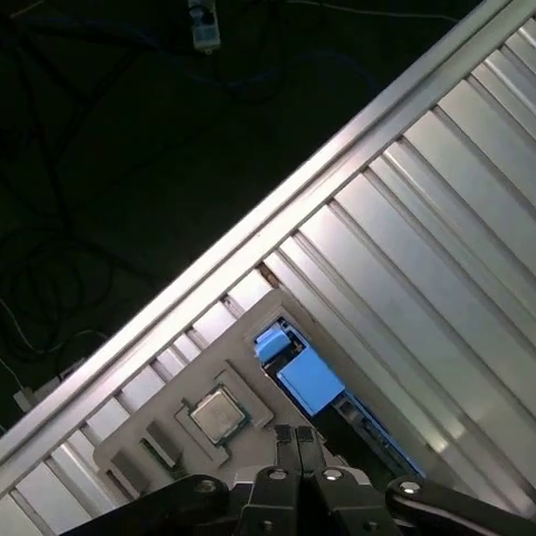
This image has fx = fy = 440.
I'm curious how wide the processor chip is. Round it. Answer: 0.03m
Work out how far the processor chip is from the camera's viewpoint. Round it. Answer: 0.34m
